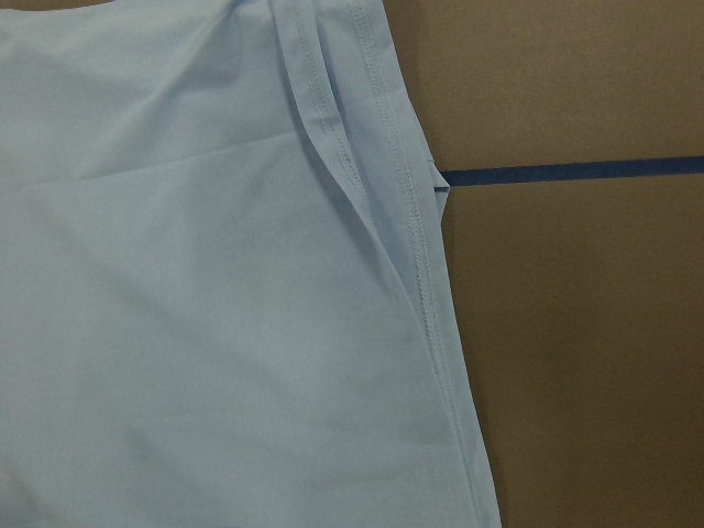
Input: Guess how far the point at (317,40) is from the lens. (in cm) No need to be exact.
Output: Roughly 34 centimeters from the viewpoint.
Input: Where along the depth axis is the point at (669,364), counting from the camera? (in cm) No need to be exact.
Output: Roughly 28 centimeters.
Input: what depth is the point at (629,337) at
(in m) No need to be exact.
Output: That's 0.28 meters.
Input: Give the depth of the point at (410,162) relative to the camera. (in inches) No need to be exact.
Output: Close to 12 inches.
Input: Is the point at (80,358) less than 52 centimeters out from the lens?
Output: yes
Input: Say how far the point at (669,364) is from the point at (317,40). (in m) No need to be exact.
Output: approx 0.29 meters
